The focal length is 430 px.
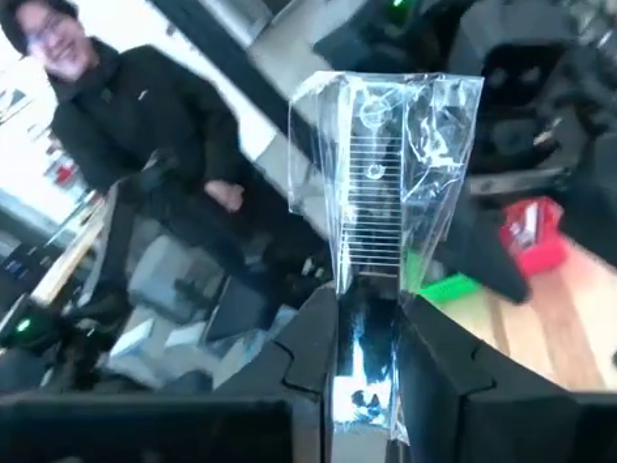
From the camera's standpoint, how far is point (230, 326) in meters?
1.965

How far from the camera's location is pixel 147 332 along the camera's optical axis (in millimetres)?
1686

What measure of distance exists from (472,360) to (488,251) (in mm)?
125

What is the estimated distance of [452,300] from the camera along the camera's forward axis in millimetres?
636

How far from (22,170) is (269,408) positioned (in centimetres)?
475.1

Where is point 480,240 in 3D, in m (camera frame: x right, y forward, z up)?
(0.076, 0.183, -0.004)

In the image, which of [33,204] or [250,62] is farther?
[33,204]

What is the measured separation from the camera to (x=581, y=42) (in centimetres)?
20.8

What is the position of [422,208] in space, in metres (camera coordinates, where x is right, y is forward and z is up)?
(0.026, 0.097, 0.005)

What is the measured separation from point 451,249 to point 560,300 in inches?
16.14

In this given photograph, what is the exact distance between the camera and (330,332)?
0.078 meters

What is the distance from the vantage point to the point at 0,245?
3.755m

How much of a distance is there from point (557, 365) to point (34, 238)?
173.13 inches

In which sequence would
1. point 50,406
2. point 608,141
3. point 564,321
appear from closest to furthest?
point 50,406, point 608,141, point 564,321

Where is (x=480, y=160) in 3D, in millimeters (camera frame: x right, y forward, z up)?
(93, 225, 38)

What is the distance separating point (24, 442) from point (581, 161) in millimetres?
251

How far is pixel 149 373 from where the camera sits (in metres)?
1.799

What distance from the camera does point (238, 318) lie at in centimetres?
194.6

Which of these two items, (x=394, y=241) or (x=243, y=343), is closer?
(x=394, y=241)

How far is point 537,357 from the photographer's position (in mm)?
493

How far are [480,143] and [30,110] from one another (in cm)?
477.9

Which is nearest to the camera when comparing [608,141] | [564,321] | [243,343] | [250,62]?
[608,141]

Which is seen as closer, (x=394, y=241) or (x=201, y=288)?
(x=394, y=241)
